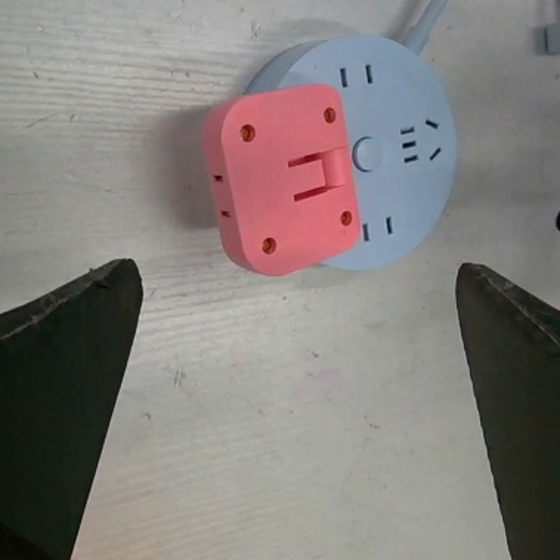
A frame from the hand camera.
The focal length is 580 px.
- axial distance tip to the red plastic cube socket @ x=277, y=152 (millimeters): 62
